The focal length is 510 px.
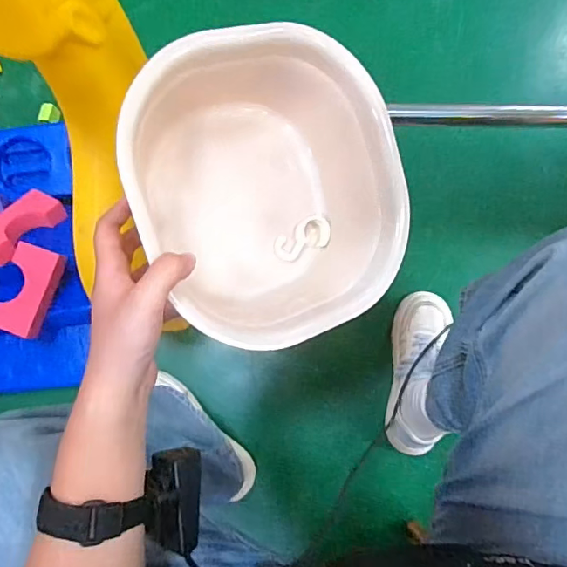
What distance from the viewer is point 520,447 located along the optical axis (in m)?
0.438

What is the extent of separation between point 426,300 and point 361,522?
38.7 cm

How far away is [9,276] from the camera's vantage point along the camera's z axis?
850mm

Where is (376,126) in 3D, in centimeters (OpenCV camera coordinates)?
(8.3, -13.9, 45.1)

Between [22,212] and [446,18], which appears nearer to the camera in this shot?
[22,212]

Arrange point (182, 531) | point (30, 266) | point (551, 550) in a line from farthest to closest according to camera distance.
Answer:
point (30, 266)
point (551, 550)
point (182, 531)

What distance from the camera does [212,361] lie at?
0.934m

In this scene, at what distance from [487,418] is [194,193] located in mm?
336

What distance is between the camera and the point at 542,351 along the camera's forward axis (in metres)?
0.425

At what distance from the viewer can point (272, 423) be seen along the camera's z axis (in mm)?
930

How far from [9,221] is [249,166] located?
599 mm

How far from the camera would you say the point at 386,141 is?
0.453 m

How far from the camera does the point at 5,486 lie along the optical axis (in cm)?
36.9

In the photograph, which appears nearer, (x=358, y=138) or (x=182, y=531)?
(x=182, y=531)

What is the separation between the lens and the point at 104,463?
33.5cm

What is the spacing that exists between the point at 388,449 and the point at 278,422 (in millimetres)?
203

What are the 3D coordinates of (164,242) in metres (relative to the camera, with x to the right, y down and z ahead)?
(-0.105, -0.036, 0.446)

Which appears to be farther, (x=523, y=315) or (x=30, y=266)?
(x=30, y=266)

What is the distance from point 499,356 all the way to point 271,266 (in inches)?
9.00

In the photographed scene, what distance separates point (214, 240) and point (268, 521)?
2.041ft

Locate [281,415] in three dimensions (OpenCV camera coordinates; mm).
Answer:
(-4, 243, 933)

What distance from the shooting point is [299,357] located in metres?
0.945

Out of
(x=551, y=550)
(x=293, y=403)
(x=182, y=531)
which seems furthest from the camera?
(x=293, y=403)
